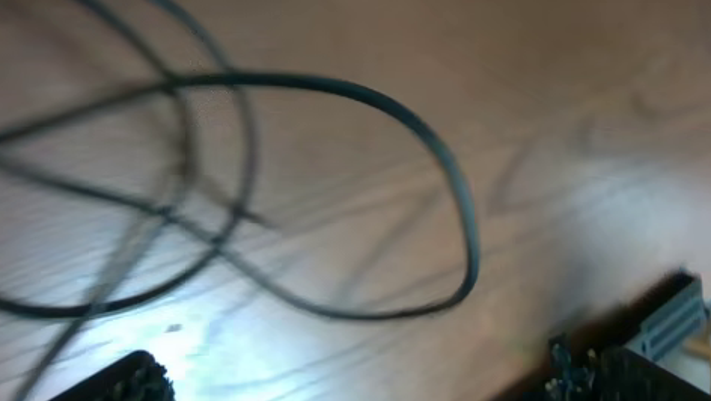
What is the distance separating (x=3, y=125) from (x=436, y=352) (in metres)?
0.290

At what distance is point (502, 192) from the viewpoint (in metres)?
0.357

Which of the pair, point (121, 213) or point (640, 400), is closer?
point (640, 400)

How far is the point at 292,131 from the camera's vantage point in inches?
11.00

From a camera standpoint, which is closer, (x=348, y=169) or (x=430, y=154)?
(x=348, y=169)

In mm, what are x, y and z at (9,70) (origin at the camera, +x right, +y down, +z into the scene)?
(-149, -56, 219)

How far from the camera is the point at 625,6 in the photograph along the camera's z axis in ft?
1.244

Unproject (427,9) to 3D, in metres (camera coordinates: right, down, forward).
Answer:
(0.045, -0.118, 0.302)

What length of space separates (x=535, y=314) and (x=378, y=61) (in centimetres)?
24.5

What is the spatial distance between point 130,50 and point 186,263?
110 mm

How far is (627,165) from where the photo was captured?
0.415m

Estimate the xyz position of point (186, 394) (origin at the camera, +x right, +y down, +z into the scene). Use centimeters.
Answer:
(-9.5, 10.9, 27.9)

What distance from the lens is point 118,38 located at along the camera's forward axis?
0.234 metres

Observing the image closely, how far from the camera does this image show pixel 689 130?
17.58 inches

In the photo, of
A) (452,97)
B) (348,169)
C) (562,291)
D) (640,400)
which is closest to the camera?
(640,400)

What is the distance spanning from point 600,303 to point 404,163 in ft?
0.835

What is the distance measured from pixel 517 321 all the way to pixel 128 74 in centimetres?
32.3

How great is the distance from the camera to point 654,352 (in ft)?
1.448

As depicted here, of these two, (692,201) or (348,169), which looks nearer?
(348,169)

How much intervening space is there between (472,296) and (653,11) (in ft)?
0.926

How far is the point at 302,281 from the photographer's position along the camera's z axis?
299 mm

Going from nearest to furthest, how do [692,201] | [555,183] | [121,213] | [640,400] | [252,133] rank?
[640,400], [121,213], [252,133], [555,183], [692,201]

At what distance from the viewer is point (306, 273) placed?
0.979 ft
